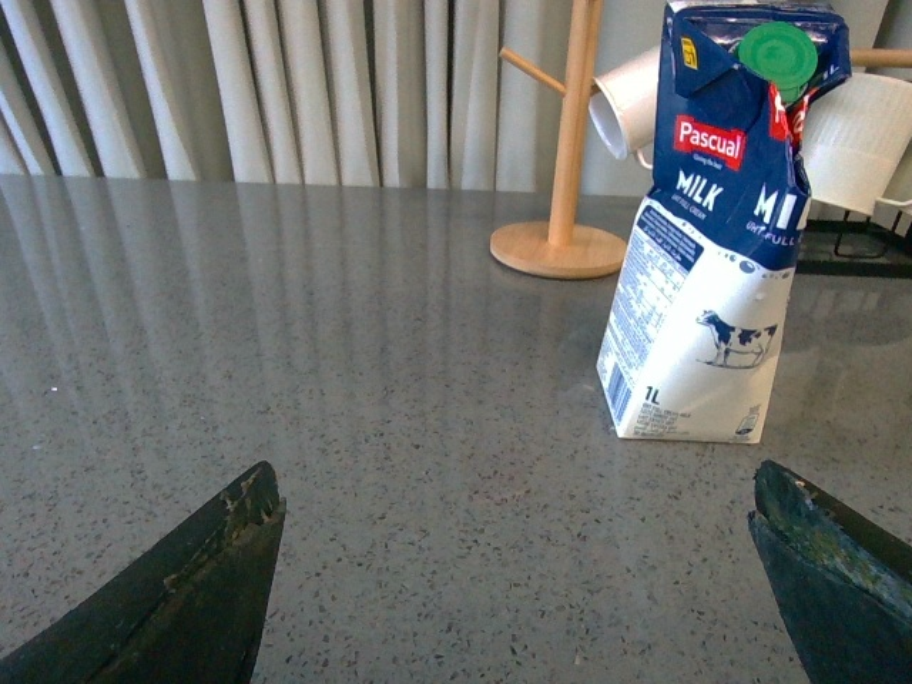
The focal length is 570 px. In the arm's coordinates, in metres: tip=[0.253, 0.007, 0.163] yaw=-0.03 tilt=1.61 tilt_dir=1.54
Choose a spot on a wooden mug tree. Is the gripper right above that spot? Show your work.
Wooden mug tree: pixel (556, 248)
Going straight down, the gripper lands: below the picture
Gap right in the picture ≈ 0.085 m
Gap up in the picture ≈ 0.415 m
Picture right, in the arm's axes = (cos(yaw), sin(yaw)) = (cos(-0.03), sin(-0.03)) = (1.000, -0.030)
Picture up, in the arm's axes = (-sin(yaw), cos(yaw)) = (0.030, 1.000)
Move = gap right × picture right + gap up × picture up = 0.085 × (1.000, -0.030) + 0.415 × (0.030, 1.000) = (0.097, 0.412) m
Goal = tip + move = (0.253, 0.007) + (0.097, 0.412) = (0.350, 0.419) m
Length of the move = √(0.097² + 0.412²) = 0.423 m
Lined up (within 0.02 m)? 0.423 ≥ 0.02, so no
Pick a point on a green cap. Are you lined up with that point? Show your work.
Green cap: pixel (774, 49)
Going straight down, the gripper lands: below the picture
Gap right in the picture ≈ 0.111 m
Gap up in the picture ≈ 0.164 m
Picture right, in the arm's axes = (cos(yaw), sin(yaw)) = (cos(-0.03), sin(-0.03)) = (1.000, -0.030)
Picture up, in the arm's axes = (-sin(yaw), cos(yaw)) = (0.030, 1.000)
Move = gap right × picture right + gap up × picture up = 0.111 × (1.000, -0.030) + 0.164 × (0.030, 1.000) = (0.116, 0.161) m
Goal = tip + move = (0.253, 0.007) + (0.116, 0.161) = (0.369, 0.168) m
Length of the move = √(0.116² + 0.161²) = 0.198 m
Lined up (within 0.02 m)? 0.198 ≥ 0.02, so no
